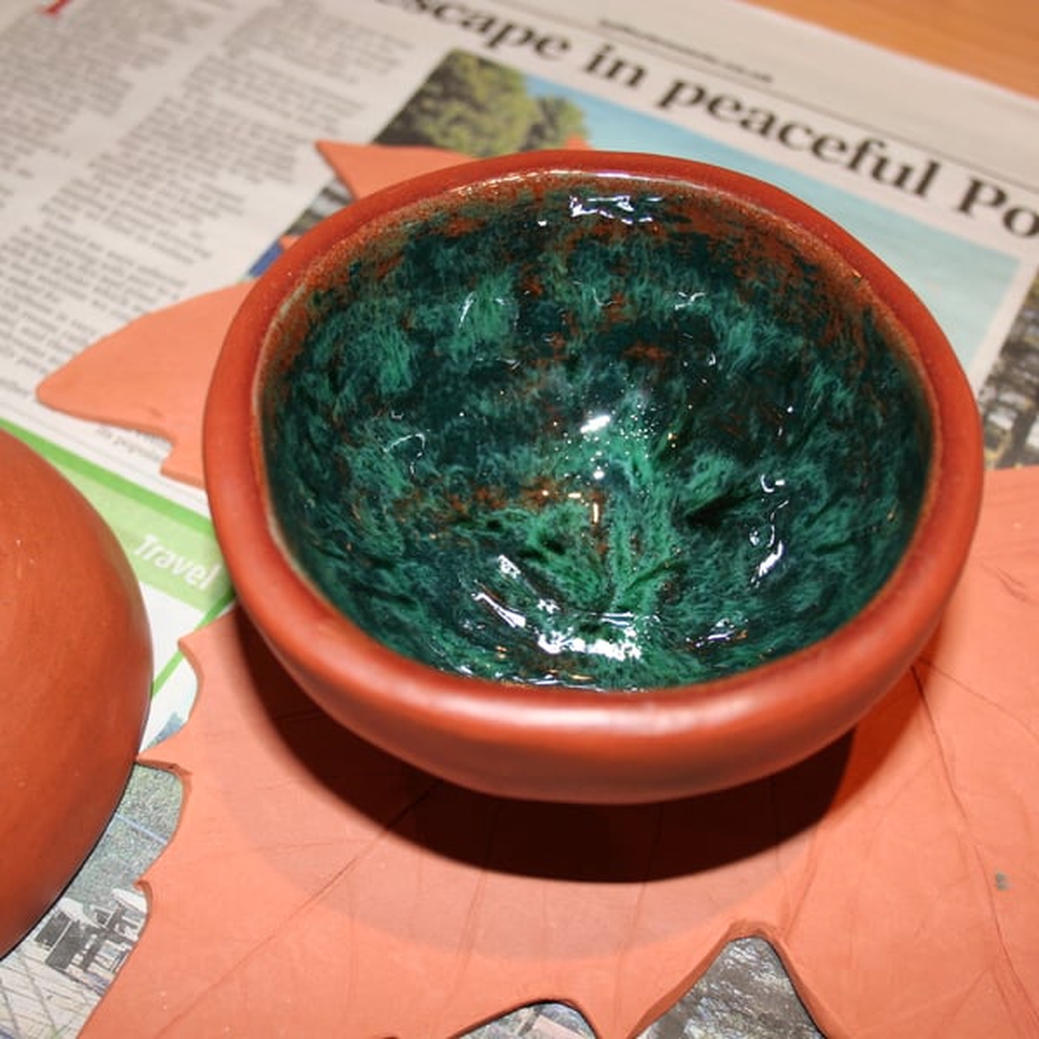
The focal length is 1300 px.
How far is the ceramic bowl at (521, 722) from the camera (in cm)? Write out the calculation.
Edges: (203, 474), (985, 474)
Actual size ≈ 9.6 cm
Size in the image = 985 - 203 = 782 px
Depth = focal length * actual size / size in the image = 1300 * 9.6 / 782 = 16.0 cm
